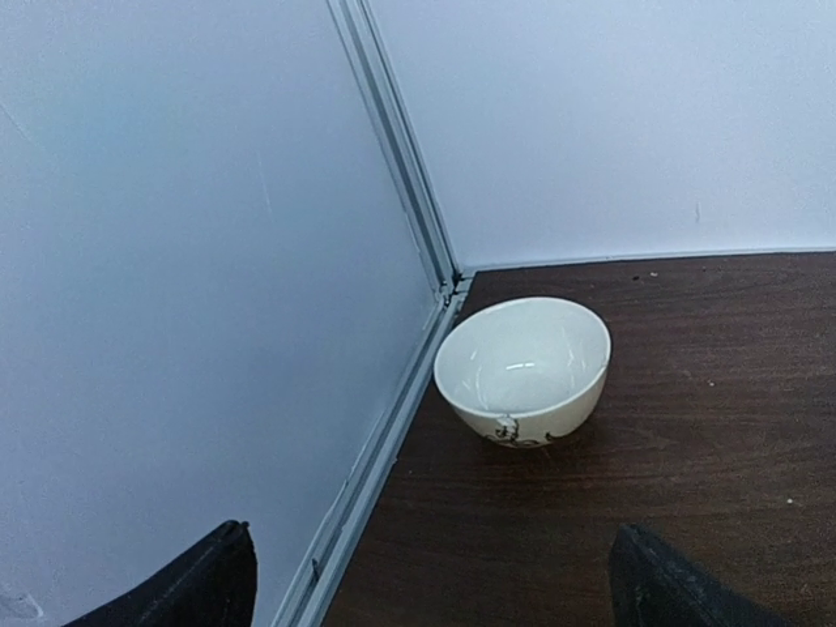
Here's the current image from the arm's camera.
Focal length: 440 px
Question: Could you tell me how far to the left or right the small white bowl @ column 520, row 369 is from the fingers? In inches, please. Leave out the unit. Count right as positive.
Answer: 2.6

